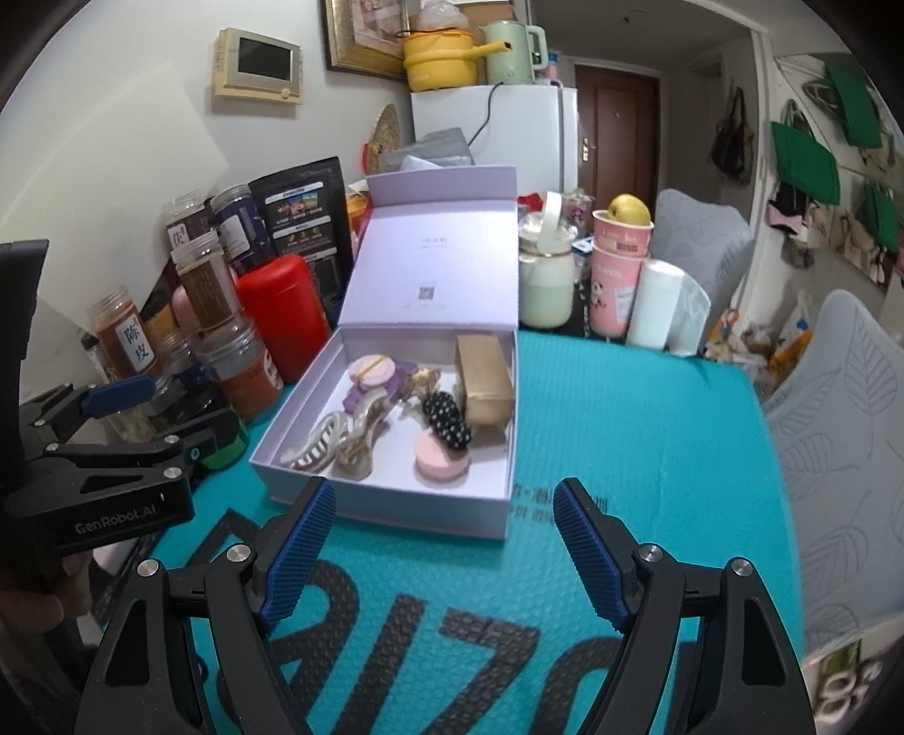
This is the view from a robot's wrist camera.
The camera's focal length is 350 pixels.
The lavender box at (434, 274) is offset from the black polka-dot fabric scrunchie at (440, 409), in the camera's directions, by 0.9 cm left, 16.3 cm up and 10.4 cm forward.
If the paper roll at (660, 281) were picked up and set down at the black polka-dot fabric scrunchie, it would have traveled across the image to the left.
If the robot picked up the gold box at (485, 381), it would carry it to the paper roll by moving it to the right in the frame.
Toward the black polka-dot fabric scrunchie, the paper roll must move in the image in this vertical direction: down.
